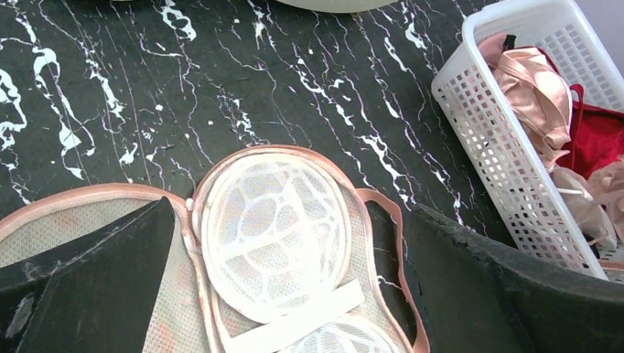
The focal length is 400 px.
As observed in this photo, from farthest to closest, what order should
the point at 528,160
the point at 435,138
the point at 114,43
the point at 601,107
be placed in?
the point at 601,107 > the point at 435,138 > the point at 528,160 > the point at 114,43

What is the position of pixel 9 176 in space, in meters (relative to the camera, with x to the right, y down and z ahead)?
(-0.230, 0.001, 0.288)

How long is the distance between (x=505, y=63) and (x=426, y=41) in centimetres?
11.3

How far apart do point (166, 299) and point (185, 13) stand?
278mm

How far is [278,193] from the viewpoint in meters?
0.373

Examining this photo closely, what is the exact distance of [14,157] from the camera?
11.50 inches

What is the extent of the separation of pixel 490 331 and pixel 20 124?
0.351 m

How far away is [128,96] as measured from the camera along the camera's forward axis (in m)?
0.345

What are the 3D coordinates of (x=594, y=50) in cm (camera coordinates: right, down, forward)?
(38.5, -17.2, 54.7)

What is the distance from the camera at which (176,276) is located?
1.023ft

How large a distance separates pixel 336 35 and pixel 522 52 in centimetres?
24.7

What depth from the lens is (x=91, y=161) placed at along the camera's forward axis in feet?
1.038

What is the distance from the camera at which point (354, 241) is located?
39.2 centimetres

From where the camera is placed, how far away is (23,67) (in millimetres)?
311

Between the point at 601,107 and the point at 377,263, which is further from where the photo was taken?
the point at 601,107

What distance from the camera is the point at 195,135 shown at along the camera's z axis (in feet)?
1.192

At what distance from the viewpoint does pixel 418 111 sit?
1.659 feet

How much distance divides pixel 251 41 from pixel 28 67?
0.683 ft

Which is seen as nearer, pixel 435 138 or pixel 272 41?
pixel 272 41

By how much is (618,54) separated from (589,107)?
6.65 inches

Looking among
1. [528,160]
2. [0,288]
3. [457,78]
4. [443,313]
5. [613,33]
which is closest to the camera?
[0,288]

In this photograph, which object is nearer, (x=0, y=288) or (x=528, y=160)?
(x=0, y=288)

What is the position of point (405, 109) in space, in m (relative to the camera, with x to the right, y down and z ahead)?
(0.116, -0.084, 0.496)
